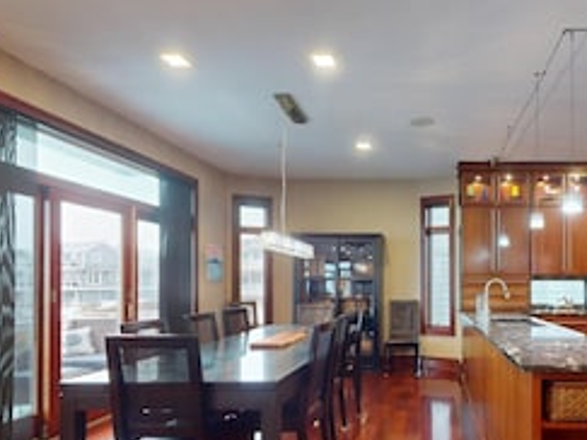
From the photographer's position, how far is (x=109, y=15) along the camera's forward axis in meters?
3.58

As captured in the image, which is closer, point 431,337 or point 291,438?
point 291,438

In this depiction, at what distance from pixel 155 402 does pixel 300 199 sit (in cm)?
529

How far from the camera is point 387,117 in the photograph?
485 cm

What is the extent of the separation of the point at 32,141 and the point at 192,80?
3.94ft

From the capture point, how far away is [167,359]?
3.43 metres

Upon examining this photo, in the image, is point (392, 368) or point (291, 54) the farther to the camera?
point (392, 368)

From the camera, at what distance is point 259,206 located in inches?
313

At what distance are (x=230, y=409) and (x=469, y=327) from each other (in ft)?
8.38

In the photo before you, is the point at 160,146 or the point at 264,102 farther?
the point at 160,146

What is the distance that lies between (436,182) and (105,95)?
13.0ft

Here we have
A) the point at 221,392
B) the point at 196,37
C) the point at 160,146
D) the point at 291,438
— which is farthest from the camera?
the point at 160,146

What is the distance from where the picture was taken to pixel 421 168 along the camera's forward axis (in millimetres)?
6753

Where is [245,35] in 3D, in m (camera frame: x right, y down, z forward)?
(-0.20, -1.06, 3.56)

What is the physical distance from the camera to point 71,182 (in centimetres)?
517

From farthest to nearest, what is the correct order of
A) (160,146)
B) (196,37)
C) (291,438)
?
(160,146) > (291,438) > (196,37)

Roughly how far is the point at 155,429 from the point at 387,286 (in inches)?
197

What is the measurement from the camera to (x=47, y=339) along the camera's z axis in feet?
16.0

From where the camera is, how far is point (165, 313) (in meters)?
6.65

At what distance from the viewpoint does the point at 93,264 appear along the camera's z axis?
18.3 feet

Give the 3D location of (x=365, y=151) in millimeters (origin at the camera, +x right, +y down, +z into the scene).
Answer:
(850, -741, 6085)

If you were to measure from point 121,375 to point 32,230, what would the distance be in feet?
7.41

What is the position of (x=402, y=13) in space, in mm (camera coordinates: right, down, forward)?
(615, -1103, 3011)
